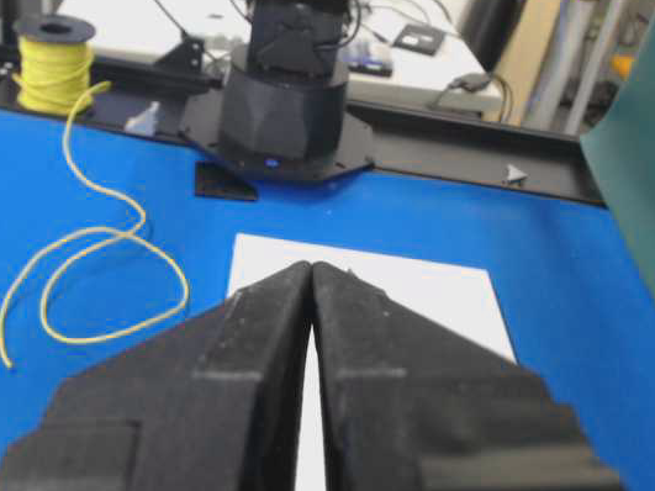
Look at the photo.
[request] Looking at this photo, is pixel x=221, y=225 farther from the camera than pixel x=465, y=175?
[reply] no
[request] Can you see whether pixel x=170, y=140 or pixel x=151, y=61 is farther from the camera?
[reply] pixel x=151, y=61
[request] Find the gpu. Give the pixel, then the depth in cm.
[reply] I can't tell, because I don't see any gpu.
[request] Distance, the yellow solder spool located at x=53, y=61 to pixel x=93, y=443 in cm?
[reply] 77.6 cm
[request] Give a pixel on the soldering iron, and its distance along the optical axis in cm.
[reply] I can't see the soldering iron here.
